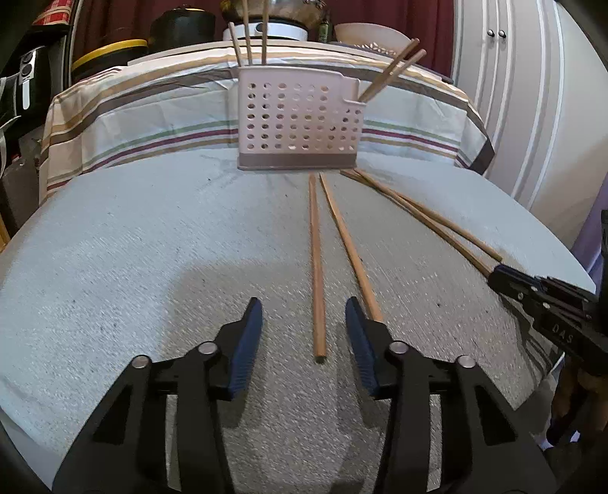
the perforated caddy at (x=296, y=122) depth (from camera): 282 mm.
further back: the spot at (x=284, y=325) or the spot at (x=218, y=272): The spot at (x=218, y=272).
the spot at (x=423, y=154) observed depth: 535 mm.
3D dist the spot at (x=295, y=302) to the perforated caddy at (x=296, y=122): 244 mm.
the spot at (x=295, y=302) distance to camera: 143 mm.
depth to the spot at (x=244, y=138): 287 mm.
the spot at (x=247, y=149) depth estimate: 297 mm.
